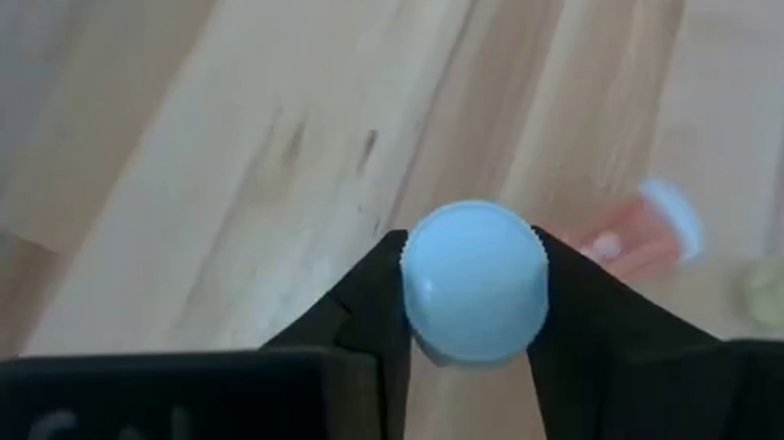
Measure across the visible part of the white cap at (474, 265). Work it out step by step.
True size ~ 2.8 cm
Endpoints: (474, 202), (474, 364)
Size in the image = 364 - 202 = 162 px
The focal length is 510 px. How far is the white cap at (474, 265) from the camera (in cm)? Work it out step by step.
Depth = focal length * true size / size in the image = 510 * 2.8 / 162 = 8.8 cm
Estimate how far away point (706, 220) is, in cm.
17.0
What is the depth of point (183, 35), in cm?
20.1
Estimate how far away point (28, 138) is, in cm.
19.0
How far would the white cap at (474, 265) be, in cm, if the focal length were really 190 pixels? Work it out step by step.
Depth = focal length * true size / size in the image = 190 * 2.8 / 162 = 3.3 cm
